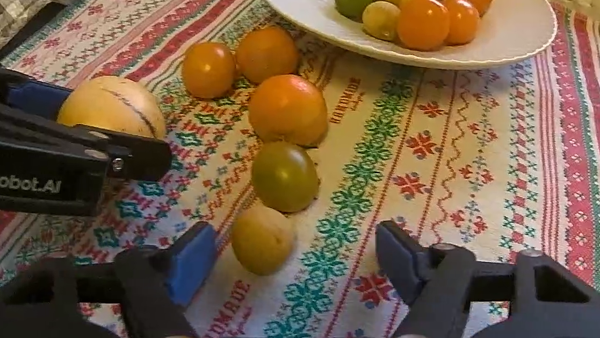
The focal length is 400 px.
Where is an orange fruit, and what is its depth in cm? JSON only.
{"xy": [287, 108], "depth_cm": 18.9}
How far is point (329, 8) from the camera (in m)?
0.279
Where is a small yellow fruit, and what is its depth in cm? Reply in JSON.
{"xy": [263, 235], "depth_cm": 14.8}
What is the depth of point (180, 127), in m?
0.222
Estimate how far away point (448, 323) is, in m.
0.062
